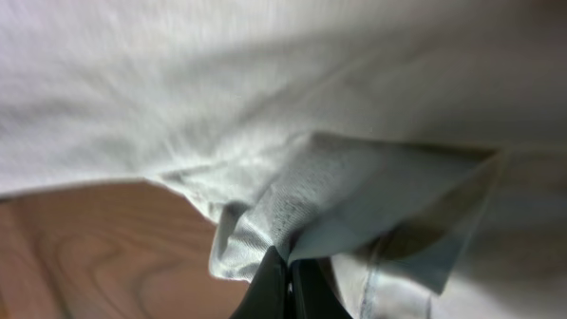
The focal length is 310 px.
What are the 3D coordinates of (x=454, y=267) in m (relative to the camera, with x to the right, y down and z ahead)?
(0.052, 0.032, 0.092)

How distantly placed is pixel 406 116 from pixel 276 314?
0.067 metres

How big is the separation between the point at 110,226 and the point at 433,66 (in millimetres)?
260

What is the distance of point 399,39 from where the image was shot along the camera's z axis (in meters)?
0.088

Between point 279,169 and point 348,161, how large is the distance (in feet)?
0.098

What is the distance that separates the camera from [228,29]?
123mm

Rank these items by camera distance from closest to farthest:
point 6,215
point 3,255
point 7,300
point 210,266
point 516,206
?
point 516,206
point 210,266
point 6,215
point 3,255
point 7,300

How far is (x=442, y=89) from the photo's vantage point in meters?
0.086

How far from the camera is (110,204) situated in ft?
0.789

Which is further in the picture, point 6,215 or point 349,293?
point 6,215

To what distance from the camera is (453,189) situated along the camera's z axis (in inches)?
3.47

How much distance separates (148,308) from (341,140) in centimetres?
21.8

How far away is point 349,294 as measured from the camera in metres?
0.115

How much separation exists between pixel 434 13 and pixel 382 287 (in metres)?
0.087

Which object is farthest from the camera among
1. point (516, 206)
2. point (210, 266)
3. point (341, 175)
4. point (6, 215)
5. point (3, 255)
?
point (3, 255)

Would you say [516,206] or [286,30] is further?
[286,30]

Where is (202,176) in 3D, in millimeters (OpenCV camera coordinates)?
(-40, 8, 154)

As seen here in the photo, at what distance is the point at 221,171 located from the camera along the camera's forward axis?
145 mm

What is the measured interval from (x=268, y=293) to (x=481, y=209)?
0.209ft

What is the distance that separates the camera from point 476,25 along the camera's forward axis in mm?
77

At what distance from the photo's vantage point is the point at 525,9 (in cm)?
7.0

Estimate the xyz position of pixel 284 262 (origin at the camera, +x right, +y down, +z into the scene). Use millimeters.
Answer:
(0, 28, 83)

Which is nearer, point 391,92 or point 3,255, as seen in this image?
point 391,92
